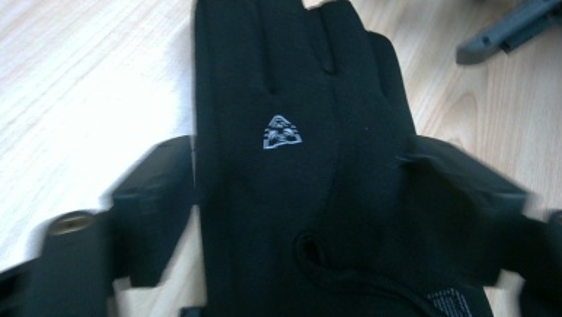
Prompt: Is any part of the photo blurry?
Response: Yes, the dark parts at the left and right are blurry.

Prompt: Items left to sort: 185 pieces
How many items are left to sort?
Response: 185 pieces

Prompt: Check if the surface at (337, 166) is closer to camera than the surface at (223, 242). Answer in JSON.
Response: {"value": false}

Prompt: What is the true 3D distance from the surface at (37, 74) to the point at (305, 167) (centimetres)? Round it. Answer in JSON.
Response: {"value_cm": 13}

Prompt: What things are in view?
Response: A dark glove on a pale wooden surface, blurry dark gripper jaws at the sides, and a grey object at the top right.

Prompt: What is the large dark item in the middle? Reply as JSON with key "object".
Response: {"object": "glove"}

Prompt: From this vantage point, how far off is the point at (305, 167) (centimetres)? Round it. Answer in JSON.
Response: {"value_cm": 13}

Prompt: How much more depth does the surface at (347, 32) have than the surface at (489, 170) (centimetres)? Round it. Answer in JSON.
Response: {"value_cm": 10}

